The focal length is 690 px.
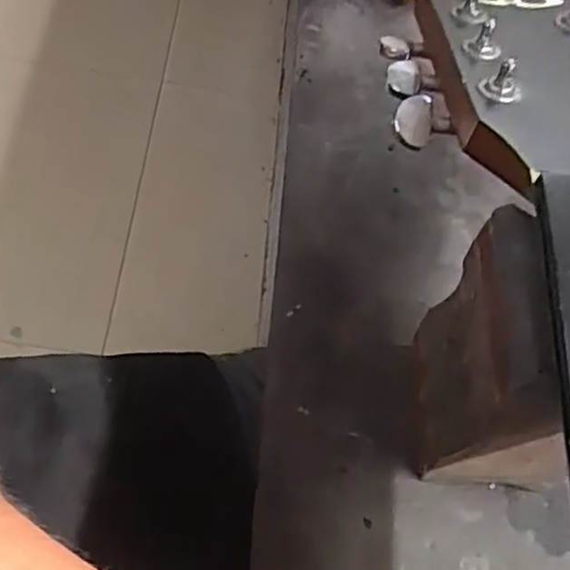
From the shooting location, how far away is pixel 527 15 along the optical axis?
32.9cm

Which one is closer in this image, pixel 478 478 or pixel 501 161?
pixel 501 161

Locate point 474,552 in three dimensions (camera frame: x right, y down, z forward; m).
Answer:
(0.076, 0.108, 0.279)

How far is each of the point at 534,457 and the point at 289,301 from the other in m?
0.12

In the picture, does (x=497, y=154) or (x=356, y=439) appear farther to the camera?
(x=356, y=439)

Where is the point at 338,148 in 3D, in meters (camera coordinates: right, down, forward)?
(0.027, -0.071, 0.370)

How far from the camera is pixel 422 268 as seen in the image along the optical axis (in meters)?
0.34

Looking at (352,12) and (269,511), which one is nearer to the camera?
(269,511)

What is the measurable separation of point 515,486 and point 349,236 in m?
0.14

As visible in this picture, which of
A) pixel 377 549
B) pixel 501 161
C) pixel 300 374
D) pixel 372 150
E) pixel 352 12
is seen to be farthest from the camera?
pixel 352 12

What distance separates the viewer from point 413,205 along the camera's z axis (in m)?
0.36

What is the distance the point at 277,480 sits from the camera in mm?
286

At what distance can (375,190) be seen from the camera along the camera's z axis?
359 millimetres

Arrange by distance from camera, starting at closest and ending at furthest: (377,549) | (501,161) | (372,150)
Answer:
(501,161) → (377,549) → (372,150)

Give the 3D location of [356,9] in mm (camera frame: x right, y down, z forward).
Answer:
(42, -163, 429)

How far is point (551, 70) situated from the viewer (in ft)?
0.95

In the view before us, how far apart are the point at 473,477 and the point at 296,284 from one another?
0.11 m

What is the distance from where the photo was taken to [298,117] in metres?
0.38

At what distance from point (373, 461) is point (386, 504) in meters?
0.02

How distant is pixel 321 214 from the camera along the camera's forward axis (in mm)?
347

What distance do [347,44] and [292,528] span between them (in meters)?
0.27

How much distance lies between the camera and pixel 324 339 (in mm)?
318

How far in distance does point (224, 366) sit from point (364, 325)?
19.0cm
